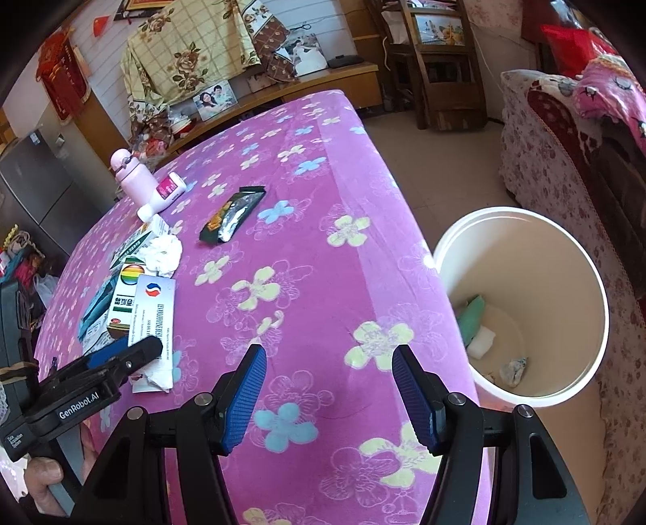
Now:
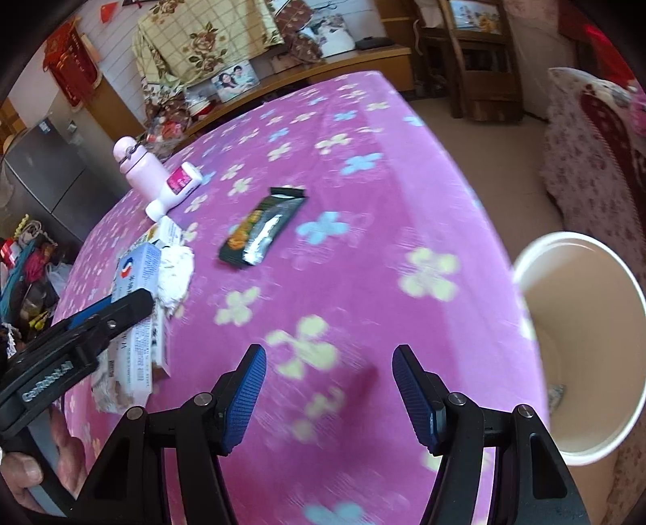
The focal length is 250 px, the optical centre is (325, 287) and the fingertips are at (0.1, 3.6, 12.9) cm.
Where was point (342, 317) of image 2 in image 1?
[285, 265]
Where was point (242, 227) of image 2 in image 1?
[217, 214]
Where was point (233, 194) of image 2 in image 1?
[212, 196]
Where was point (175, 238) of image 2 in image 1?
[164, 232]
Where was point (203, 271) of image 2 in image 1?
[187, 252]
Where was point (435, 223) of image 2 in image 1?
[358, 199]
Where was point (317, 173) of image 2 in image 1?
[277, 175]
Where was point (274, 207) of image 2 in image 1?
[242, 200]
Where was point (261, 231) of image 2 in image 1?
[232, 219]
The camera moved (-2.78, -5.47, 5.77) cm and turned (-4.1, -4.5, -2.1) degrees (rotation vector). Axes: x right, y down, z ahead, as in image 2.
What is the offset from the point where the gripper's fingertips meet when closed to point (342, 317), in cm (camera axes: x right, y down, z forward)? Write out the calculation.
Match in image 1: (285, 265)
Lens distortion: small
With the camera's turn undone = (285, 265) rotated by (4.1, 4.5, 2.1) degrees = (306, 246)
Shift in y = 246 - 317 = -71 px
Pixels from centre = 246 - 287 = -41 px
Depth = (focal length * move down - pixels from centre * move ahead) / shift = (250 * (-5.47) - (-41) * 5.77) / (-71) = (-1367.5 - (-236.57)) / (-71) = -1130.93 / (-71) = 15.9 cm
Right of the camera = (x - centre x) * depth / focal length = (342 - 325) * 15.9 / 250 = 1.1 cm
Down from the camera = (y - centre y) * depth / focal length = (317 - 287) * 15.9 / 250 = 1.9 cm
Offset = (right, down, depth) - fingertips = (1.1, 1.9, 15.9) - (0.1, 3.6, 12.9) = (1.0, -1.7, 3.0) cm
Would the fingertips close on that exact spot? no
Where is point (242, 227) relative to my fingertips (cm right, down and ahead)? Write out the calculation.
Match in image 1: (217, 214)
Lens distortion: too large to triangulate
Depth ≈ 20.3 cm
Right of the camera ≈ -7.2 cm
Down from the camera ≈ -5.2 cm
Offset = (right, down, depth) - fingertips = (-7.2, -5.2, 20.3) - (0.1, 3.6, 12.9) = (-7.3, -8.8, 7.4) cm
Would the fingertips close on that exact spot? no
